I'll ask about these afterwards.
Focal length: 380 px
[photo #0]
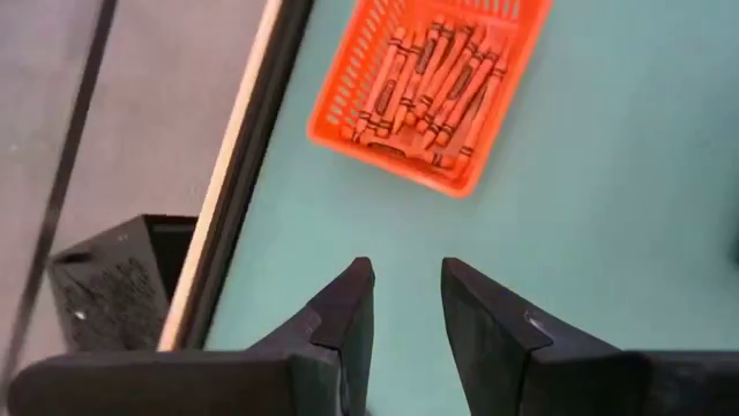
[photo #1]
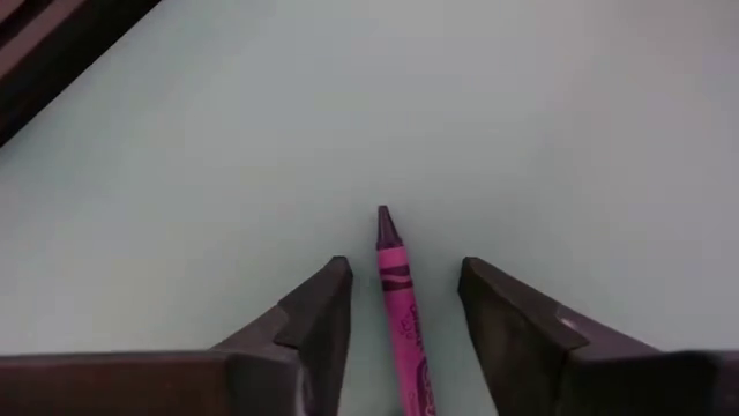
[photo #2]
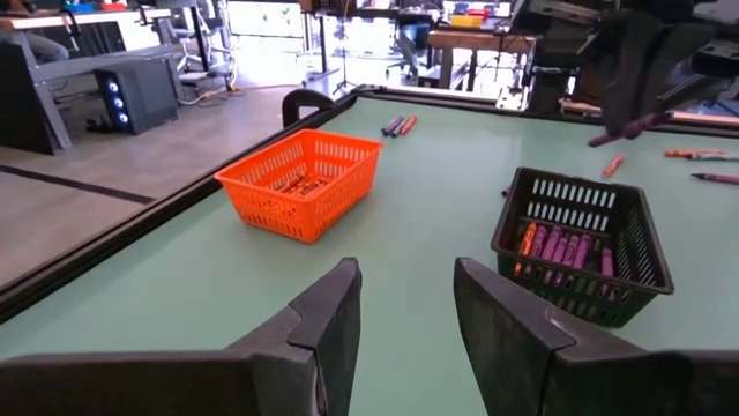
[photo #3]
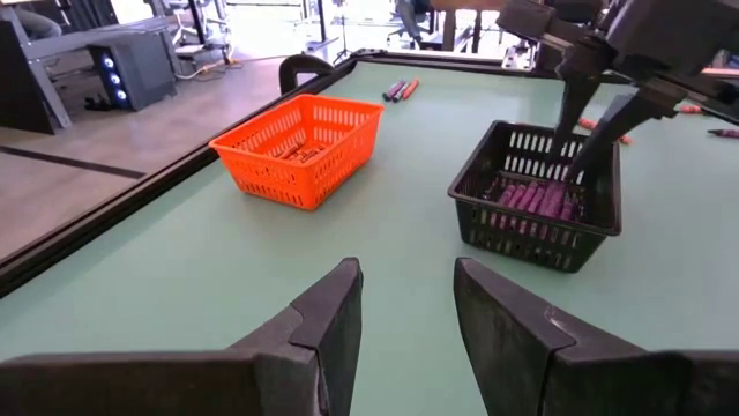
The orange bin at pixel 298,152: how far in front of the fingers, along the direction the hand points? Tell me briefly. Roughly 35.7cm ahead of the tips.
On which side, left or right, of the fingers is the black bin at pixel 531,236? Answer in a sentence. For the black bin at pixel 531,236, it's right.
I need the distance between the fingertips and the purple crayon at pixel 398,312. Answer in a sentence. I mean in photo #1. Distance is 1.2cm.
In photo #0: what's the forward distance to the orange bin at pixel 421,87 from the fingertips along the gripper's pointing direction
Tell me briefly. Close to 20.8cm.
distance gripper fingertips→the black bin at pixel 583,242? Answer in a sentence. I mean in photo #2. It measures 32.2cm.
